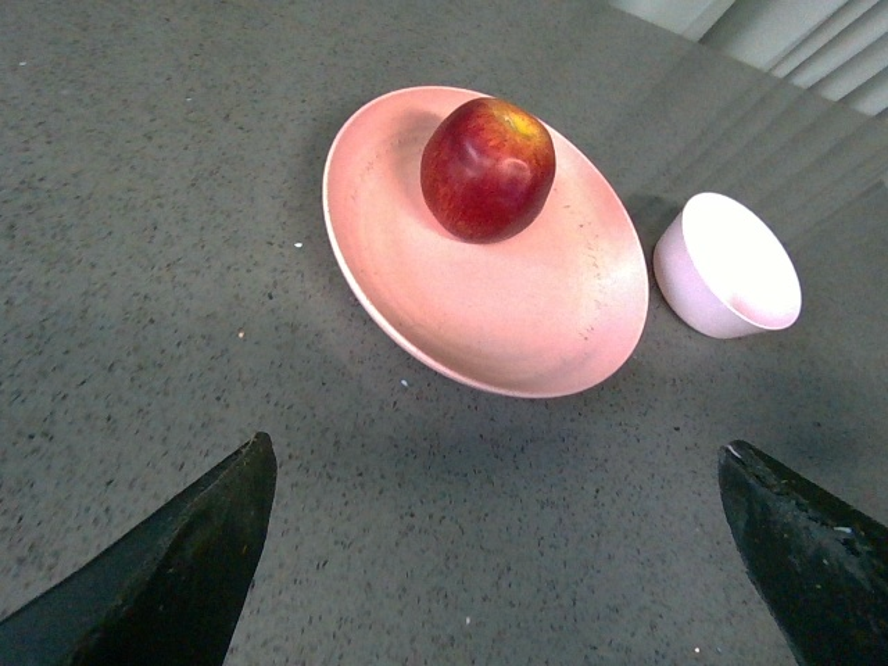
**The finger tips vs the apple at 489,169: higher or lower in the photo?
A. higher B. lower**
B

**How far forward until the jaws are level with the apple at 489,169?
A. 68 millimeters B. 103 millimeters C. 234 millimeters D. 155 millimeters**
C

